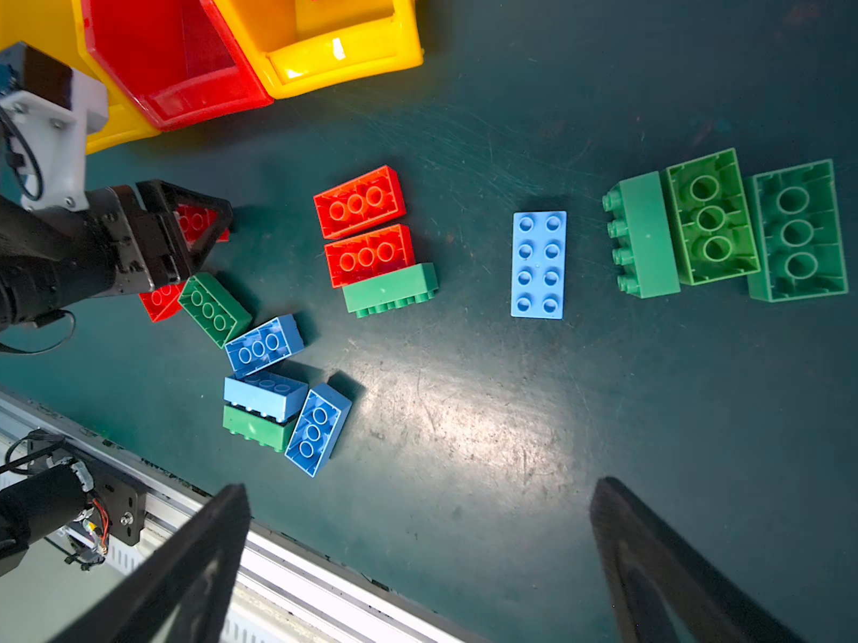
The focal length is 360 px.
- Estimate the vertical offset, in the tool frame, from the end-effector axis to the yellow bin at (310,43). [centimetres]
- 12.2 centimetres up.
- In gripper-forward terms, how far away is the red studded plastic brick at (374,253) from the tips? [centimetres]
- 19.1 centimetres.
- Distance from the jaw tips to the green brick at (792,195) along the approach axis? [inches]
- 5.0 inches.
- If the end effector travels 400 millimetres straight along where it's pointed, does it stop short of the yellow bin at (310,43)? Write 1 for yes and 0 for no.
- 0
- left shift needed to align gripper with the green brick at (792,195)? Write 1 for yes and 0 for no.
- 0
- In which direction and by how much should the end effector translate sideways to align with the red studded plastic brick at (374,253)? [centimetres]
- 2.0 centimetres left.
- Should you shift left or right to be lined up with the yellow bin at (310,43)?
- Left.
